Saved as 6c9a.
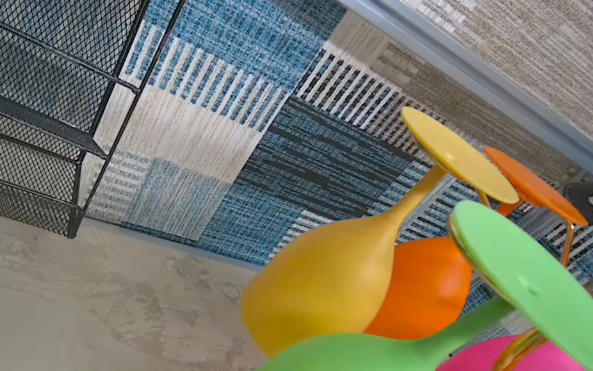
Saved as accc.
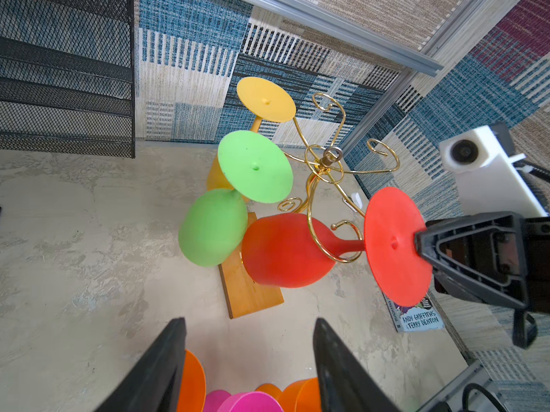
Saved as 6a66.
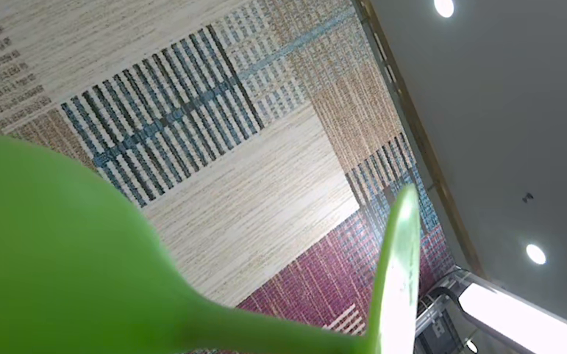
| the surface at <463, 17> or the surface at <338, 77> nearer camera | The surface at <338, 77> |
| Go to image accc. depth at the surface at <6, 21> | 0.324 m |
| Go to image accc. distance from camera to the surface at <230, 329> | 0.448 m |
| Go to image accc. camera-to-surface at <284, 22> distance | 0.516 m |
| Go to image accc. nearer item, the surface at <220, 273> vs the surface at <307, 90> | The surface at <220, 273> |
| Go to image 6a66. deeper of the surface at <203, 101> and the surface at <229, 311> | The surface at <203, 101> |
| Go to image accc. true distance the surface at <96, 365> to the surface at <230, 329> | 0.220 m |
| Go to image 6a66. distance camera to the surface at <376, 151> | 0.832 m |
